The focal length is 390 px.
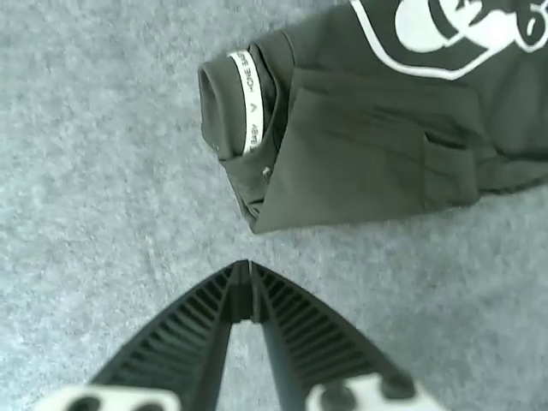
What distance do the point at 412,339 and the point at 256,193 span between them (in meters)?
0.139

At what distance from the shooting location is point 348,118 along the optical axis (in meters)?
0.227

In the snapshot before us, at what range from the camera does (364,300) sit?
25.3cm

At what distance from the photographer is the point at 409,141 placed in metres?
0.226

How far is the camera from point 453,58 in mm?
235

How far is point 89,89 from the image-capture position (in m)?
0.251

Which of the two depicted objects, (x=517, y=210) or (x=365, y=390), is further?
(x=517, y=210)

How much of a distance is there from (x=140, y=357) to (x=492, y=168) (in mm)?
225

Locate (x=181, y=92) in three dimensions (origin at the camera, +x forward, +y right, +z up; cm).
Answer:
(24.7, -5.8, 7.3)

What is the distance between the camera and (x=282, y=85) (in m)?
0.226

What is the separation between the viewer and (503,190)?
0.237m

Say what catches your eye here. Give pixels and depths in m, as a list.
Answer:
- folded dark shirt (367, 145): 0.228 m

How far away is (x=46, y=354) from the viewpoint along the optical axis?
0.270 metres

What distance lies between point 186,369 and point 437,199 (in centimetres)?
19.0

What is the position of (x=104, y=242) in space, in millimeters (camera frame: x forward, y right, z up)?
(260, -112, -24)

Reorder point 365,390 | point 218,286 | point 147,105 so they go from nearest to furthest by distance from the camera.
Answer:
point 365,390 → point 218,286 → point 147,105

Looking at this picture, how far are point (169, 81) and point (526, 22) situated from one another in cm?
22.1
